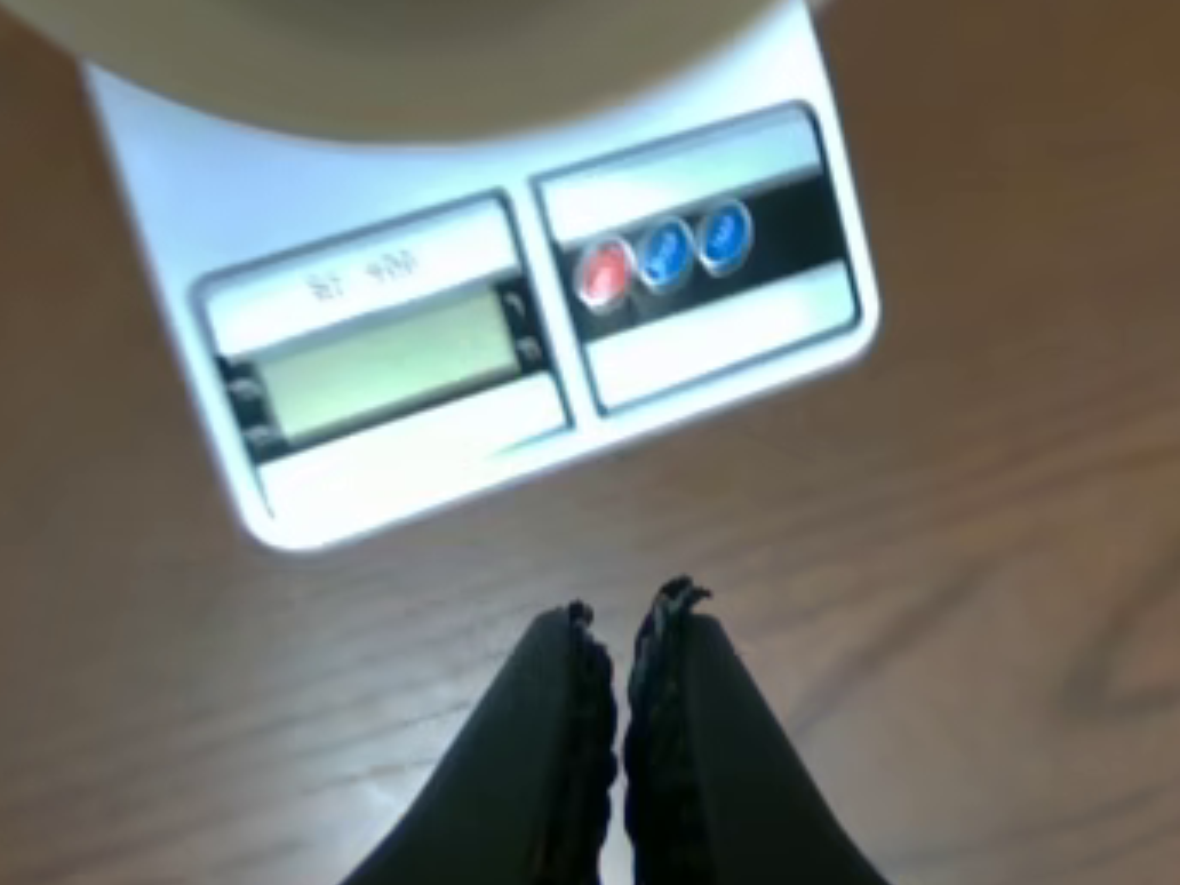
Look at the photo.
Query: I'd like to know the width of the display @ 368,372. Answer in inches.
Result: Something like 0.8 in.
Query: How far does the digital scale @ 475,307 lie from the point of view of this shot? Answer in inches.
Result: Somewhere near 9.4 in.
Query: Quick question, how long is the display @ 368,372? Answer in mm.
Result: I'd put the display @ 368,372 at 52 mm.
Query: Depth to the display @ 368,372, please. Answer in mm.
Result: Close to 235 mm.
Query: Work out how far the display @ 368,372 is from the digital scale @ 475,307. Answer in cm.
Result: About 2.6 cm, straight-line.
